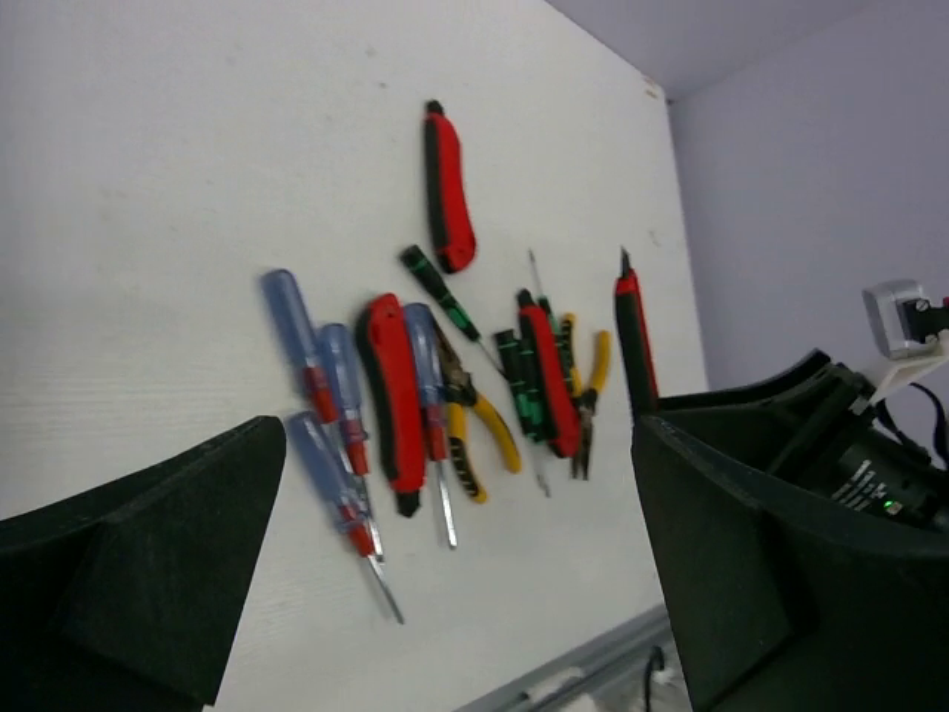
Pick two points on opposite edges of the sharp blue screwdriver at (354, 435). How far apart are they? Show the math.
Real size ≈ 16.2 cm
Opposite edges: (330, 323), (381, 560)
Size in pixels = sqrt((381 - 330)^2 + (560 - 323)^2) = 242 px
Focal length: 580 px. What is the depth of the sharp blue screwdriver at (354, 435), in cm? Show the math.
Depth = focal length * real size / size in pixels = 580 * 16.2 / 242 = 38.8 cm
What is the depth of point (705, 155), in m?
0.86
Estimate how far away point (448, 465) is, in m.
0.45
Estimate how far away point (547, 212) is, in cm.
59.6
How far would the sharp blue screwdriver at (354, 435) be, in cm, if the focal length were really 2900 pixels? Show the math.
Depth = focal length * real size / size in pixels = 2900 * 16.2 / 242 = 194.1 cm
